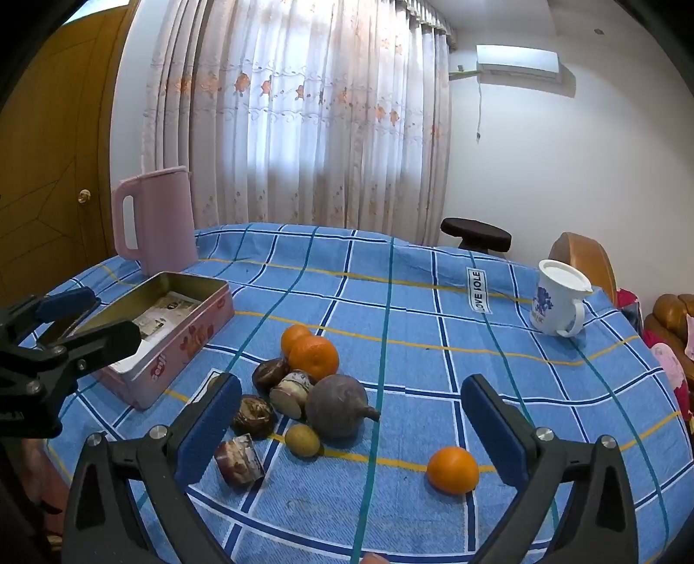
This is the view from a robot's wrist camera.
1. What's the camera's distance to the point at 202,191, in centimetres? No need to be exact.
96 cm
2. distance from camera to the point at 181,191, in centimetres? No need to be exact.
43 cm
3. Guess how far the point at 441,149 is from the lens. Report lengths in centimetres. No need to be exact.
205 cm
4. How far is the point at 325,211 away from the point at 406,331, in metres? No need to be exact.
1.30 m
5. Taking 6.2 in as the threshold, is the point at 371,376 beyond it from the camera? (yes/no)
yes
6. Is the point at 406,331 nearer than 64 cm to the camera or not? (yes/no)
yes
